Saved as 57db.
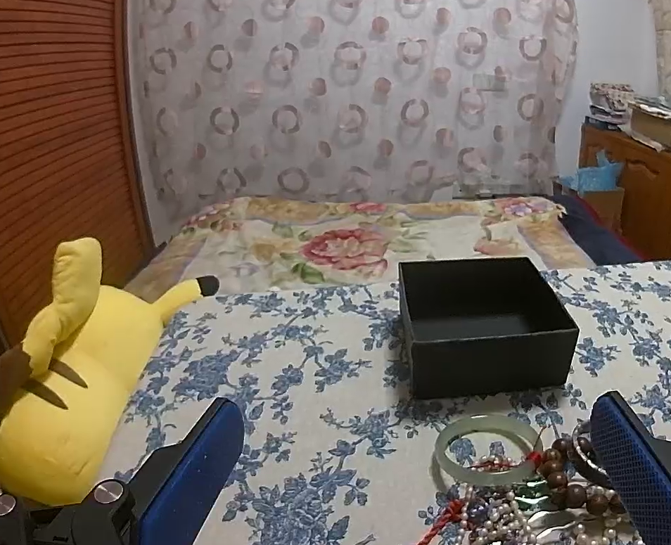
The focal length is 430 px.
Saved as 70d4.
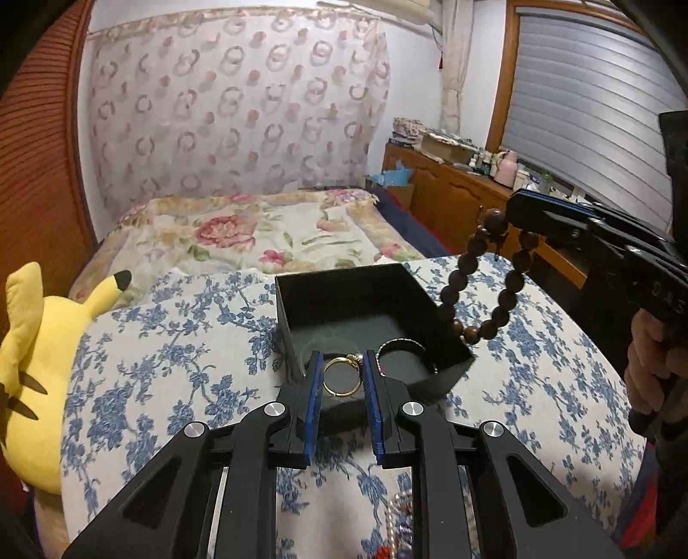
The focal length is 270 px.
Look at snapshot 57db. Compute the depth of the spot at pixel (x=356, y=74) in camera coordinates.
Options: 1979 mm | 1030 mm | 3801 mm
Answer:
1979 mm
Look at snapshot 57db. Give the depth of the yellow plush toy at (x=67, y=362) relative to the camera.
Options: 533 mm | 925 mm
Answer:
533 mm
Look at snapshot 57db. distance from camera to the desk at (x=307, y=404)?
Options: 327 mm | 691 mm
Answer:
327 mm
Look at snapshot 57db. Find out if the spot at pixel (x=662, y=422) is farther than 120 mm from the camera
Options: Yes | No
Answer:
Yes
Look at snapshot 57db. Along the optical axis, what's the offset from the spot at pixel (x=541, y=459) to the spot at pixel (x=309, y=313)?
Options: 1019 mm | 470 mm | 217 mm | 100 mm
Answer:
217 mm
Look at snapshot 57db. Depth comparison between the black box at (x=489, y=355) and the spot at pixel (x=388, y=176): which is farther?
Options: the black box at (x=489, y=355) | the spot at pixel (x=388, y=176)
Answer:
the spot at pixel (x=388, y=176)
